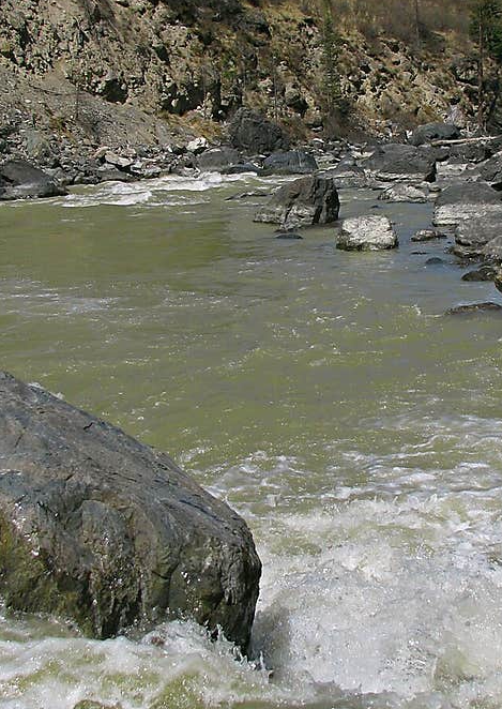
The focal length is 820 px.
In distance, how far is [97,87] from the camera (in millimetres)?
42582

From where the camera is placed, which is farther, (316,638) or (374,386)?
(374,386)

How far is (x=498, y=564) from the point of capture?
4.52 metres

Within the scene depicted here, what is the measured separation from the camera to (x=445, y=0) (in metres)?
71.2

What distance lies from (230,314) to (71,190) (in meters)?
21.1

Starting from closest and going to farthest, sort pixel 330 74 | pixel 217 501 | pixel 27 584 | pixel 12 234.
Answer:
pixel 27 584 < pixel 217 501 < pixel 12 234 < pixel 330 74

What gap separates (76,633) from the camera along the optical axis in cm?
354

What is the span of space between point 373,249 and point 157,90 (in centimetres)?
3367

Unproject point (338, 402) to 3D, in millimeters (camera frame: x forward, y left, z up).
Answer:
(7488, -811, -430)

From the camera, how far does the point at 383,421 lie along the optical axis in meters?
6.94

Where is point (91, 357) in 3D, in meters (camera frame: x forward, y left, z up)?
(9.23, 1.75, -0.02)

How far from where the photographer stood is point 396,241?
15.7 metres

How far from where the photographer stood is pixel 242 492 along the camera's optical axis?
5.76 metres

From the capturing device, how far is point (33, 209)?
25.3 metres

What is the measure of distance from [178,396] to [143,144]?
1377 inches

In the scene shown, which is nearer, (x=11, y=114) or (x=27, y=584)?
(x=27, y=584)

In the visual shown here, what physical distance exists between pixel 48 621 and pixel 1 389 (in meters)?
1.45

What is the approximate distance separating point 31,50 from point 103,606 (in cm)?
4155

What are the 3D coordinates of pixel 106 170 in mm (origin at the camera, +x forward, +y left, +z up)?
(34000, 5929, 7620)

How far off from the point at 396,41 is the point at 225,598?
217 ft

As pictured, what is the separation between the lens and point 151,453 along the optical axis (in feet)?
15.3

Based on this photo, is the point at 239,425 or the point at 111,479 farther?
the point at 239,425

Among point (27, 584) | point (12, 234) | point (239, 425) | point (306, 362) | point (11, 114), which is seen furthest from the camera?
point (11, 114)
